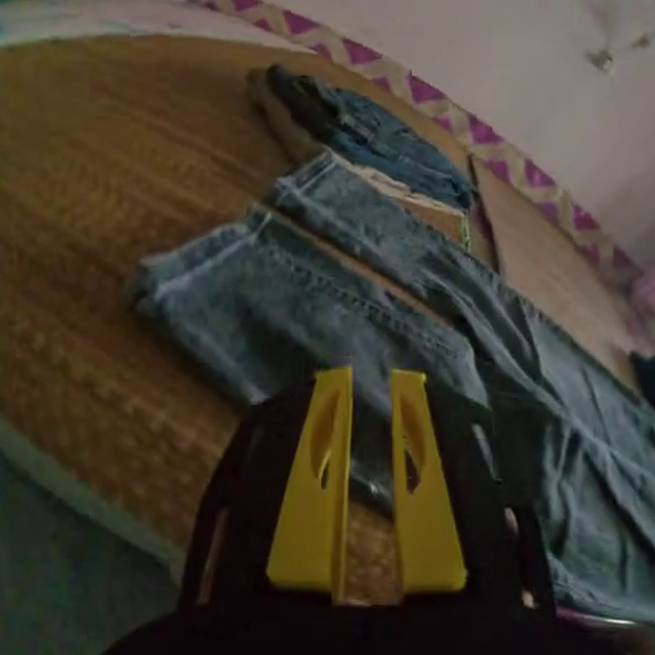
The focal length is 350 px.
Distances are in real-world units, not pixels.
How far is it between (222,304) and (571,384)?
0.530 m

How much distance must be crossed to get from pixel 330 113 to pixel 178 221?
300 millimetres

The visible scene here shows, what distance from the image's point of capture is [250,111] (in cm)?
55.6

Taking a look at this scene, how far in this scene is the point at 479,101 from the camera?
1.681 meters

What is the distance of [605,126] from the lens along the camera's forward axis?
1.471 meters

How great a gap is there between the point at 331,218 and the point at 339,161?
10.9 cm

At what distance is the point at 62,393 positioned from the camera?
17.2cm

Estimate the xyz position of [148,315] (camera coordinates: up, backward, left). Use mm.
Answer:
(10, -220, 117)

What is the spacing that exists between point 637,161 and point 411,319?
2.307 meters

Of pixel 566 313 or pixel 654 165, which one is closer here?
pixel 566 313

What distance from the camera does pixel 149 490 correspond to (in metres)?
0.163

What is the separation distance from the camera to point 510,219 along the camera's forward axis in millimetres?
1087

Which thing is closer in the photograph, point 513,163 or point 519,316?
point 519,316

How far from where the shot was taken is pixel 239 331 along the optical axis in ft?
0.824

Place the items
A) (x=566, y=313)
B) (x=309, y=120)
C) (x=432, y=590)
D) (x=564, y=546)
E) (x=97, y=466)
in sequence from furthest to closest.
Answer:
(x=566, y=313) → (x=309, y=120) → (x=564, y=546) → (x=97, y=466) → (x=432, y=590)

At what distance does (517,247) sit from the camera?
872 mm

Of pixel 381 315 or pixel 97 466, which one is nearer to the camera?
pixel 97 466

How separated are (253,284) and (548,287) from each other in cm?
81.6

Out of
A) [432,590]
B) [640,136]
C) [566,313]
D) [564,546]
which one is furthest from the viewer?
[640,136]

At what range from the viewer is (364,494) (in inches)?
8.21

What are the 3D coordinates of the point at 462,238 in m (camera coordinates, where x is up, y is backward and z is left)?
(0.170, -0.626, -0.248)

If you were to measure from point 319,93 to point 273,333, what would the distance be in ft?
1.462

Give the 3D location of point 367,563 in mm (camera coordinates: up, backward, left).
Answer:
(-144, -187, -21)
